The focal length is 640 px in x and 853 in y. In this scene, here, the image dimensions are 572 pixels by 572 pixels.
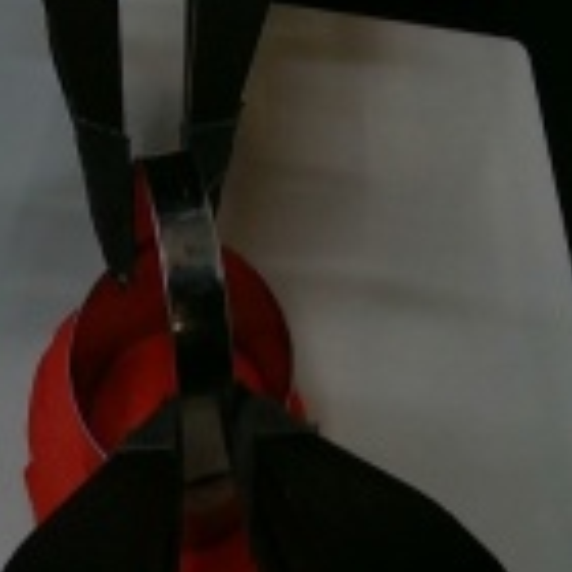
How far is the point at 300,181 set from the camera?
0.239 m

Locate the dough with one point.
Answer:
(91,435)

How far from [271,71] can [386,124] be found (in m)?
0.048

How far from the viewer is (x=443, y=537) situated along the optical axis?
0.281 ft

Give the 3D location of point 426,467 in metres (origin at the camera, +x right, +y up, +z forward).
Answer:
(0.041, -0.041, 0.195)

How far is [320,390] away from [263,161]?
74 millimetres

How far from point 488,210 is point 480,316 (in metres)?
0.036

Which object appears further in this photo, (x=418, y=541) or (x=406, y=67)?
(x=406, y=67)

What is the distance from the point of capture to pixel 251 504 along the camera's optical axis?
0.399 ft

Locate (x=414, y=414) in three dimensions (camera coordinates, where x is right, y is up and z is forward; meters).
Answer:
(0.039, -0.030, 0.202)

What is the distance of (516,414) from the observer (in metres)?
0.208

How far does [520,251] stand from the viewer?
238mm

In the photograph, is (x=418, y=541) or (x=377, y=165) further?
(x=377, y=165)

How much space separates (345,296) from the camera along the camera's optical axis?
218 millimetres

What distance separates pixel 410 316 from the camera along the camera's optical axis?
0.218 metres

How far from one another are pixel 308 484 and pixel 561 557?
11.9 centimetres

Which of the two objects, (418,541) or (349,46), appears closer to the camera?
(418,541)

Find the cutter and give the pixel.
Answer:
[189, 255]

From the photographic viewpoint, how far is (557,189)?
25.7 cm
